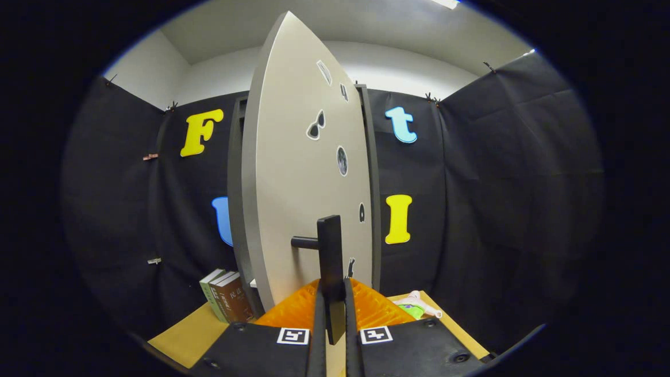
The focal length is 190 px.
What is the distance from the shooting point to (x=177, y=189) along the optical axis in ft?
2.614

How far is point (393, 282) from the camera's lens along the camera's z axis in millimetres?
1006

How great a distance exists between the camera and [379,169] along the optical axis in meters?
1.019

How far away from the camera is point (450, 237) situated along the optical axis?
38.63 inches

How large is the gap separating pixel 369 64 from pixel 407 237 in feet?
4.802

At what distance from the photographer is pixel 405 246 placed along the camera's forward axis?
3.353ft

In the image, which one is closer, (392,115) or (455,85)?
(392,115)

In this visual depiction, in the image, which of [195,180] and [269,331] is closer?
[269,331]

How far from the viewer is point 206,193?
32.91 inches

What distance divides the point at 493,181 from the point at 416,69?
4.138 feet

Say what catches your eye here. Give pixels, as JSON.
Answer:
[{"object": "tan table", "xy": [187, 334]}, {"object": "grey cabinet door", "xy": [301, 174]}]

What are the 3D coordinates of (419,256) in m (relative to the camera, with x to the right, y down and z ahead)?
(0.535, 0.484, 1.027)

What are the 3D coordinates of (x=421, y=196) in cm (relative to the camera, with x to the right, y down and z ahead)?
(51.7, 5.2, 104.4)

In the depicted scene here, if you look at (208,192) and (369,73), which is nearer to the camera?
(208,192)

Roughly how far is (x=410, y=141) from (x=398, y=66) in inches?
33.40

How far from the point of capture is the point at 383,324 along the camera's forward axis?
2.64 inches

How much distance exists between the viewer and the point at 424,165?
106.2 centimetres

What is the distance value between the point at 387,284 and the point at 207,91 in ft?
6.223
